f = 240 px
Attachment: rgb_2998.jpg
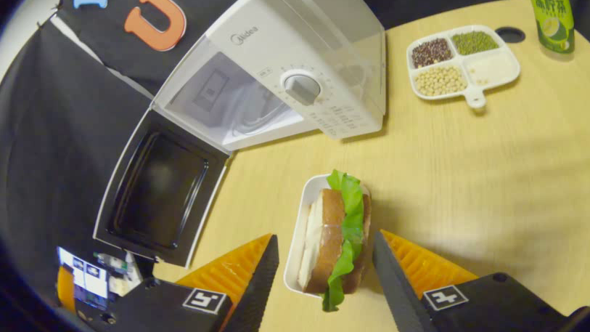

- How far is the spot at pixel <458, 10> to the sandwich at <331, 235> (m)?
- 0.578 meters.
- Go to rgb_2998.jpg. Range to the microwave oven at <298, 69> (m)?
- 0.209 meters.
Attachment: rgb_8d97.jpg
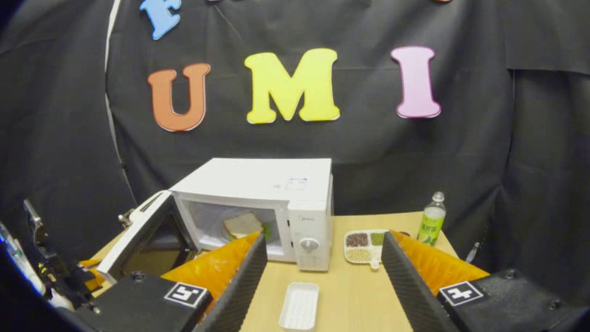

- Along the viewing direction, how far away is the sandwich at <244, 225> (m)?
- 0.683 meters.
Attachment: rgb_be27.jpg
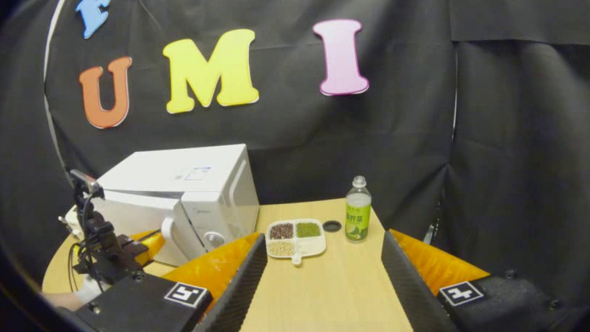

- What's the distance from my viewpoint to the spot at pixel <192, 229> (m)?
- 0.435 meters.
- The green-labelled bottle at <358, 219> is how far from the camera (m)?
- 0.532 meters.
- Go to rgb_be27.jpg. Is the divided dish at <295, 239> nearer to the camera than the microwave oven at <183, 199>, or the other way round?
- The microwave oven.
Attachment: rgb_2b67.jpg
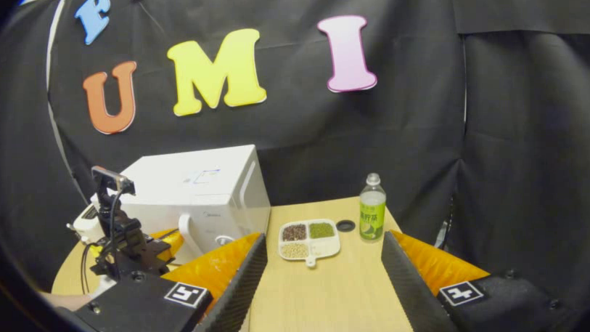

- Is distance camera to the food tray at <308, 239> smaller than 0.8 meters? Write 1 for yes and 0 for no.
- 1
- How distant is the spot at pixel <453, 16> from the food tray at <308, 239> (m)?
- 1.047 meters.
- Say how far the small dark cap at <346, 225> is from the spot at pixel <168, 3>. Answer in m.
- 1.104 meters.
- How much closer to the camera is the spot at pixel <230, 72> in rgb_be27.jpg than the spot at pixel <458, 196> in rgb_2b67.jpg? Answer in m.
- 0.113 meters.
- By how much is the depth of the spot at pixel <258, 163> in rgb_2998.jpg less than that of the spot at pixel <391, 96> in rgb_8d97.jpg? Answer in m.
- 0.295 meters.
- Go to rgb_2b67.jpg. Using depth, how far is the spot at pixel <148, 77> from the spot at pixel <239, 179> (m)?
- 0.633 meters.
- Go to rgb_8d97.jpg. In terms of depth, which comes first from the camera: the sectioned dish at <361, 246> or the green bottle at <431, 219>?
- The green bottle.
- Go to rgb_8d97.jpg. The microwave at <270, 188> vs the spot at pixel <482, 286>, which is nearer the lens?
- The spot at pixel <482, 286>.
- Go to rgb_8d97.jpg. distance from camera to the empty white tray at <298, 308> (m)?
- 0.435 meters.
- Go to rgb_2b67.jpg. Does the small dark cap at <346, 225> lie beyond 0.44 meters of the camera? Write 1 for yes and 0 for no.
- 1
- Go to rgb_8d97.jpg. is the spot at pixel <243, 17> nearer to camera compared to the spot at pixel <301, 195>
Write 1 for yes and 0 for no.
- 0
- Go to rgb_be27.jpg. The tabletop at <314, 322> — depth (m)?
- 0.361 meters.
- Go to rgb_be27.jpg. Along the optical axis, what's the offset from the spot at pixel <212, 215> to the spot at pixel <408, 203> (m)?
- 0.533 meters.
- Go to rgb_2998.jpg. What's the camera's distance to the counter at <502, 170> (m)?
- 0.168 meters.
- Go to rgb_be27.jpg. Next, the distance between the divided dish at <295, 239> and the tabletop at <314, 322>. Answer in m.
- 0.284 meters.
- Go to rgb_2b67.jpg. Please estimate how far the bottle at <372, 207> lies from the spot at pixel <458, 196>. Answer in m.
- 0.661 meters.
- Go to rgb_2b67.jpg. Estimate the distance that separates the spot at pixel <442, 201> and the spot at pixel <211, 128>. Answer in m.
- 1.061 meters.
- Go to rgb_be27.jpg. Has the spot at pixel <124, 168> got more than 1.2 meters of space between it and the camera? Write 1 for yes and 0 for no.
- 0
